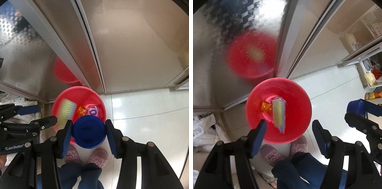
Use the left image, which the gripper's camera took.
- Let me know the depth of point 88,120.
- 99 millimetres.
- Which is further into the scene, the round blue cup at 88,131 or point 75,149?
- Point 75,149.
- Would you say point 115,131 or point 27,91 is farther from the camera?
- Point 27,91.
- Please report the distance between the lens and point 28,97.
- 349 millimetres.
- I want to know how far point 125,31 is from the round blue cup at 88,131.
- 162 millimetres.
